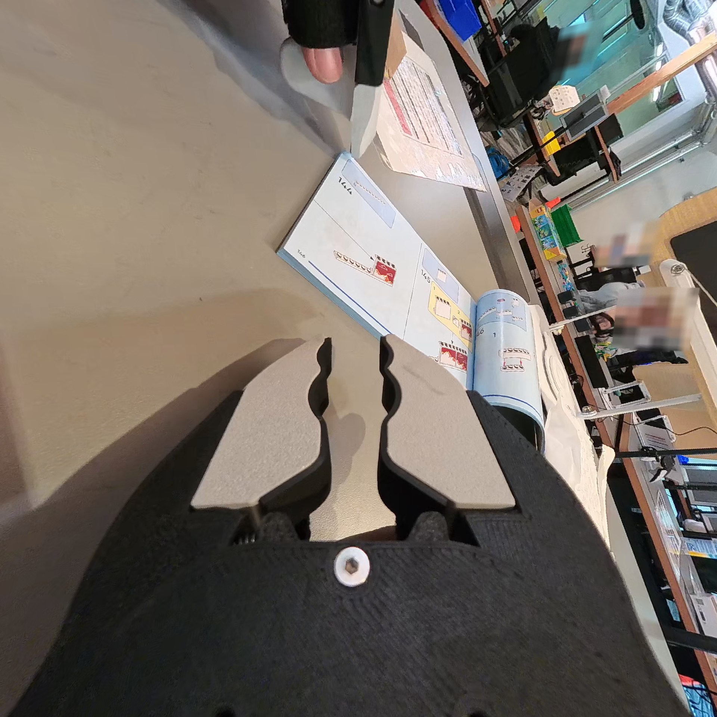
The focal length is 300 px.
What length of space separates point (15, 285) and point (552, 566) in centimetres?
15.3

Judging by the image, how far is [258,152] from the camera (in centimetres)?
17.0

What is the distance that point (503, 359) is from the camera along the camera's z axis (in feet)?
0.807

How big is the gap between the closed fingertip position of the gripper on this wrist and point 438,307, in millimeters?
138

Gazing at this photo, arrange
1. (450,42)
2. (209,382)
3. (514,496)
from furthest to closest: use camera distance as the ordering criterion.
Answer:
(450,42) > (209,382) > (514,496)

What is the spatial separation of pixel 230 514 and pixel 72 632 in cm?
2.5

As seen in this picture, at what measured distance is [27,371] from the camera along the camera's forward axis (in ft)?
0.284

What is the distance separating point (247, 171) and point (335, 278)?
0.072 metres

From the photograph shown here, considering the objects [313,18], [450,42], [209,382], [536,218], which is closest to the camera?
[209,382]

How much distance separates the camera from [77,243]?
0.337 feet

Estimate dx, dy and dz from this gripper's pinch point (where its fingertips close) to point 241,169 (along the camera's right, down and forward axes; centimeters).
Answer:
(-6.1, -9.2, 1.5)

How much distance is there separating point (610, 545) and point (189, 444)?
579 millimetres

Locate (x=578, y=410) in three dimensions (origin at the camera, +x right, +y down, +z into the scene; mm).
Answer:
(340, 81, 466)

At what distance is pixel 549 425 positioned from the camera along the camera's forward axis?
1.160 feet

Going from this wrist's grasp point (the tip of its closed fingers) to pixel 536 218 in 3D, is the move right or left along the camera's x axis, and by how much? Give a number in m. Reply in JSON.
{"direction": "right", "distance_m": 0.900}

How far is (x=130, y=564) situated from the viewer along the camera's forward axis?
0.054m

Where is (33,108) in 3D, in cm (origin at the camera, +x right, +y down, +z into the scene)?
(-11.3, -8.7, 10.4)

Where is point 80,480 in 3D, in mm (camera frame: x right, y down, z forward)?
(-81, 35, 88)

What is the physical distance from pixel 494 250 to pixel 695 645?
2.367 ft

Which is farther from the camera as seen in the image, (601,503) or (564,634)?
(601,503)

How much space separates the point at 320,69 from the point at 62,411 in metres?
0.203

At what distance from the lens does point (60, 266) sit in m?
0.098

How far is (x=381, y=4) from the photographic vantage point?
0.135 meters

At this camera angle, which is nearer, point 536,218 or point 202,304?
point 202,304

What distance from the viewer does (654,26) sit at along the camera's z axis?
447.8 cm

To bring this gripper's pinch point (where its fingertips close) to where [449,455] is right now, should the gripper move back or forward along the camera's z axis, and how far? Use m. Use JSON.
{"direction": "back", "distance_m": 0.071}
